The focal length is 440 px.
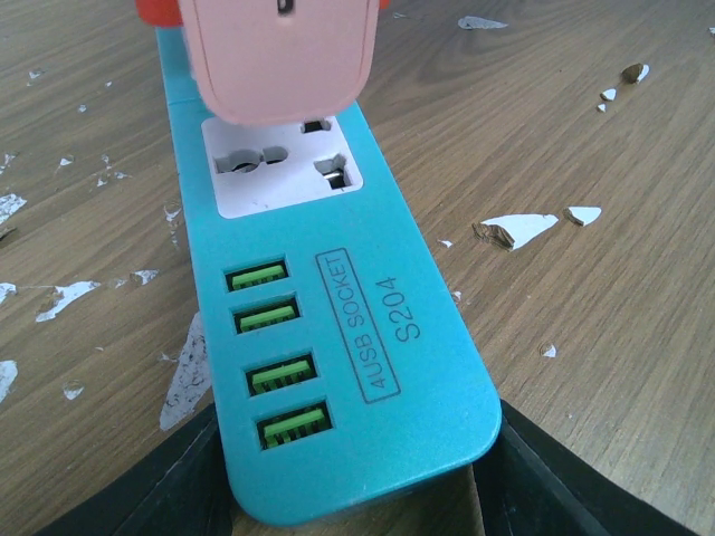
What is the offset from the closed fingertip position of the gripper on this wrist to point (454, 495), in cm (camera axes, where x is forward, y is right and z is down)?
(0.2, 2.1, 1.5)

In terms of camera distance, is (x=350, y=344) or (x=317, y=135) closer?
(x=350, y=344)

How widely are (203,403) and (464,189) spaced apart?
102 millimetres

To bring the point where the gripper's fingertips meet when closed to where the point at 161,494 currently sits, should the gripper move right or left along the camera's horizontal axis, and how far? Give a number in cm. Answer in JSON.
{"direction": "left", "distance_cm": 2.8}

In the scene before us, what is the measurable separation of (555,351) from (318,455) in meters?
0.075

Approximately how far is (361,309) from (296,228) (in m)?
0.024

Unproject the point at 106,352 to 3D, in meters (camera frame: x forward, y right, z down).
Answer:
(0.110, -0.063, 0.020)

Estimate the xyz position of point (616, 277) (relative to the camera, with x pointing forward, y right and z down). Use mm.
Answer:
(131, 78, 1)

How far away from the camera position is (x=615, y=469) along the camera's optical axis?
102 millimetres

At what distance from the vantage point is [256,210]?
9.7cm

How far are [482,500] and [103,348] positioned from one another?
0.315 ft

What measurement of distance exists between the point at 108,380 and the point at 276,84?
0.083m

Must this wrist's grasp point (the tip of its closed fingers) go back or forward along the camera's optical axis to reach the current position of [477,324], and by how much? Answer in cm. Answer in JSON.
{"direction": "forward", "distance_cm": 2.5}

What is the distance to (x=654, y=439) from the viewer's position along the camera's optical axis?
0.106m

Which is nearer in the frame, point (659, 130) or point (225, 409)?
point (225, 409)

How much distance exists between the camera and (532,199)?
145 millimetres

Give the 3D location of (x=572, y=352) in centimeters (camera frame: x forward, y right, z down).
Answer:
(11.7, 5.8, 2.1)

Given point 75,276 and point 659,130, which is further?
point 659,130

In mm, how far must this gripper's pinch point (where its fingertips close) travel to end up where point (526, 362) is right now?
50

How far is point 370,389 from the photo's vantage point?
7.8 centimetres

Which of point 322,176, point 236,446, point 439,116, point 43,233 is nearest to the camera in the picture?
point 236,446

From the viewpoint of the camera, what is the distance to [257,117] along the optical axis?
72mm

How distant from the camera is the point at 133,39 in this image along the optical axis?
177 mm

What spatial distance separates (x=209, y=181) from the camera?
10.2 centimetres

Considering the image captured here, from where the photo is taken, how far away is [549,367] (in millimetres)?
115

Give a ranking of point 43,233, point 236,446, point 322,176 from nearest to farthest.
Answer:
point 236,446 → point 322,176 → point 43,233

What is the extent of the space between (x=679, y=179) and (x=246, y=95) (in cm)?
15.7
